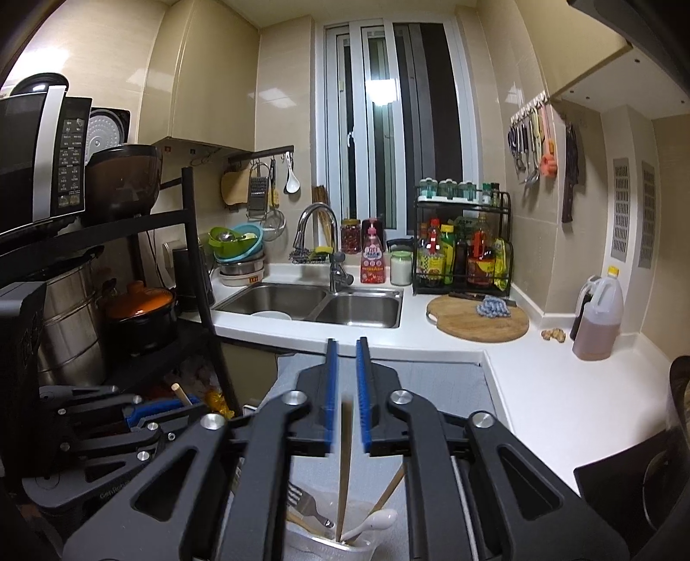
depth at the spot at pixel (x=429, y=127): 1035 millimetres
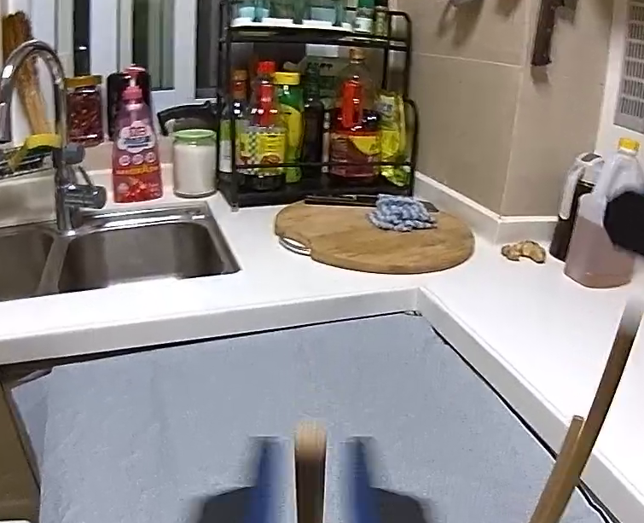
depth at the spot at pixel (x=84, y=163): 1053 millimetres
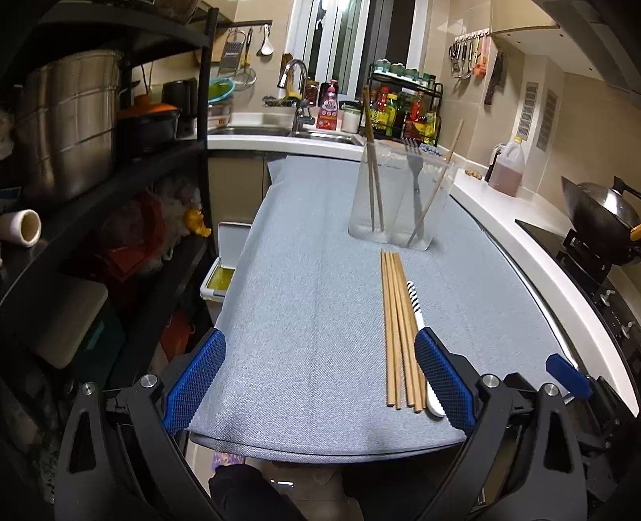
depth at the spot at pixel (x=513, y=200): 708 millimetres
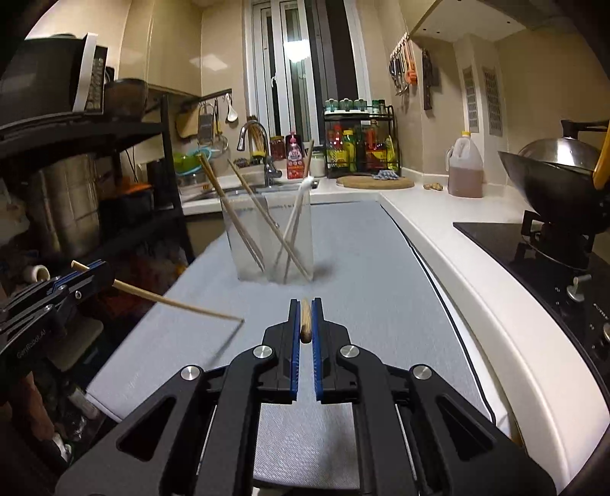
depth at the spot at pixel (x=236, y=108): 1226 millimetres
